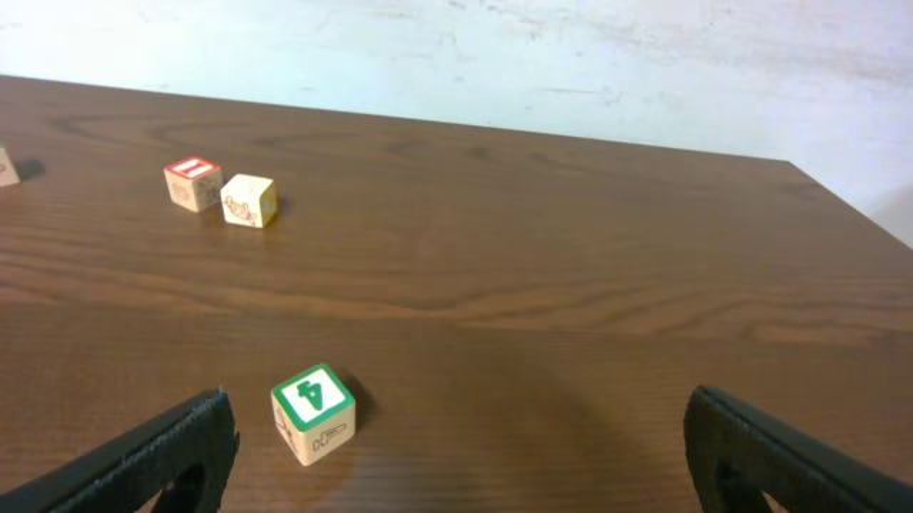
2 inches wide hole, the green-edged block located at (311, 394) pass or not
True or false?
True

